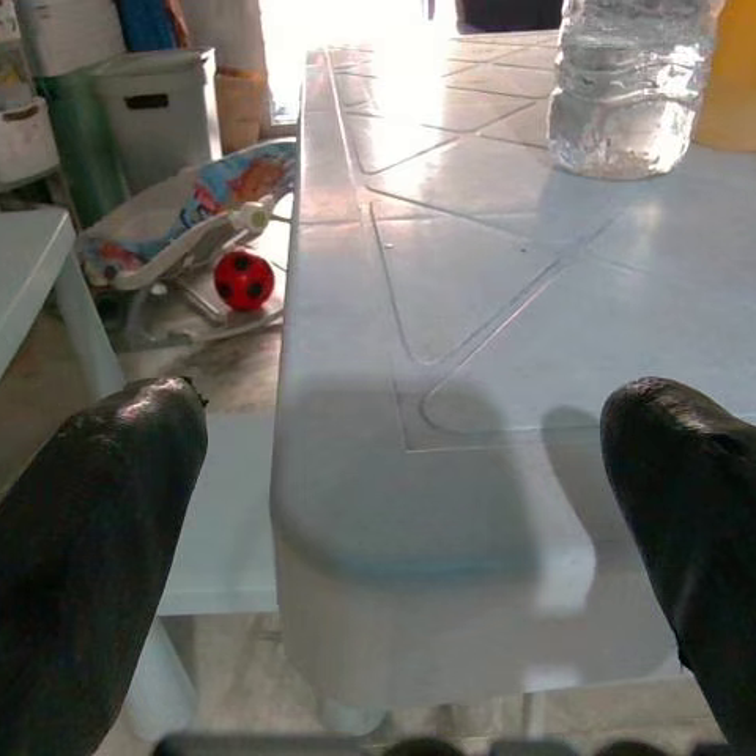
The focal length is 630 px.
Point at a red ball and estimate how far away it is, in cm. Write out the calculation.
Pixel: (246, 284)
Opposite edges: (217, 267), (270, 294)
Span in pixels = sqrt((270 - 217)^2 + (294 - 267)^2) = 59 px
Real span ≈ 12.7 cm
Depth = focal length * real span / span in pixels = 630 * 12.7 / 59 = 135.6 cm
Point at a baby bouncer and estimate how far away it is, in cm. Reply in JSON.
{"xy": [219, 189], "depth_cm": 139.3}
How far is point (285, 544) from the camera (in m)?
0.122
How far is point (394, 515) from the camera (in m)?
0.121
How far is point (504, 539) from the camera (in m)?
0.116
